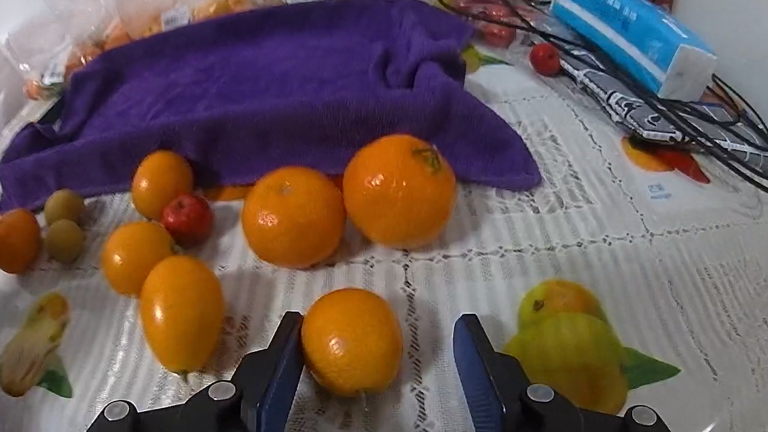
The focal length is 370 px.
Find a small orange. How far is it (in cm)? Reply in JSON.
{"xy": [353, 340], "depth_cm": 9.8}
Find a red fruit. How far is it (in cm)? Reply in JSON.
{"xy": [187, 217], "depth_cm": 14.5}
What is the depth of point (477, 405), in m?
0.080
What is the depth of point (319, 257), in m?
0.137
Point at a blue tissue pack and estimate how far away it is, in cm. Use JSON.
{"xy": [634, 30], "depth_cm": 20.8}
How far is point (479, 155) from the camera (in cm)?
17.1
